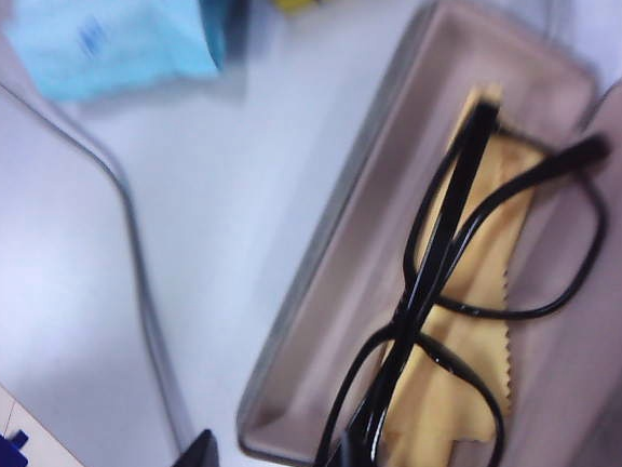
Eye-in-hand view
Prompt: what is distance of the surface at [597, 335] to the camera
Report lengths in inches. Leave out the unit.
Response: 5.4

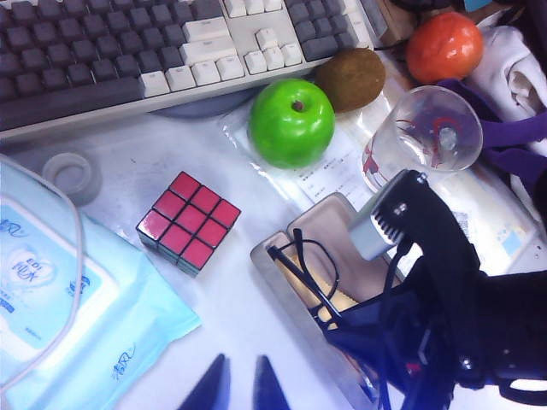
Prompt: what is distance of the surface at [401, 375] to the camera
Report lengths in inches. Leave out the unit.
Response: 9.4

